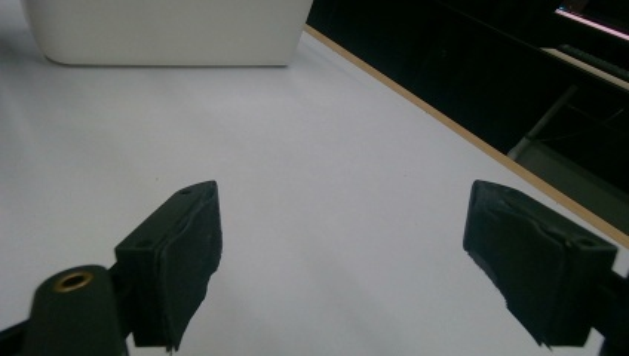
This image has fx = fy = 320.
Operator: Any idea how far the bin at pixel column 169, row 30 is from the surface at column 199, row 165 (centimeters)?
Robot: ~15.3 centimeters.
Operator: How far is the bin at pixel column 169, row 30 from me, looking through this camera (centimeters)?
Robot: ~30.2 centimeters.
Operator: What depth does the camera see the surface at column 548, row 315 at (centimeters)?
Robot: ~6.9 centimeters.
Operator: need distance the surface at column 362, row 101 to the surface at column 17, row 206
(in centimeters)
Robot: ~36.1 centimeters.
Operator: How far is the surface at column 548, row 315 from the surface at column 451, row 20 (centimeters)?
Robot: ~121.9 centimeters.
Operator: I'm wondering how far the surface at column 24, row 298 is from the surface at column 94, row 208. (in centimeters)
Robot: ~5.7 centimeters.
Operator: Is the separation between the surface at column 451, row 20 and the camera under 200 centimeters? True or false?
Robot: True.
